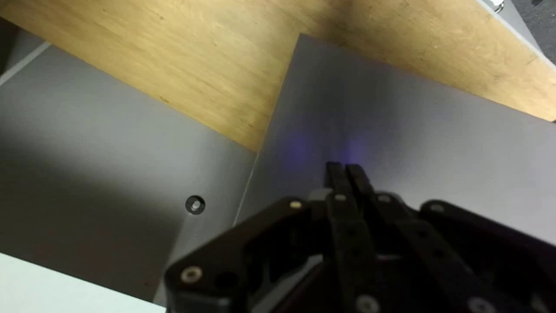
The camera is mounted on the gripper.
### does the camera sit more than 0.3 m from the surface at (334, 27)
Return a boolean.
true

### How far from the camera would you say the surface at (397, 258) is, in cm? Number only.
10.4

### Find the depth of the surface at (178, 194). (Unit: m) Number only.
1.095

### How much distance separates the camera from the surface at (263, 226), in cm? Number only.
11.1

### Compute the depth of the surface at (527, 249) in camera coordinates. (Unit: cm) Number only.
9.8

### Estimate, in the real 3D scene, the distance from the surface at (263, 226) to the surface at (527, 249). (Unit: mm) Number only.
83

